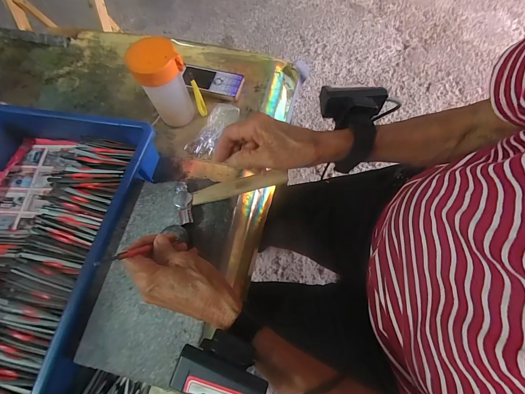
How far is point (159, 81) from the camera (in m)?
0.411
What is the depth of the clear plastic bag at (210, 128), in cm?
47.9
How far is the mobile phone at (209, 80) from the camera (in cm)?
51.7
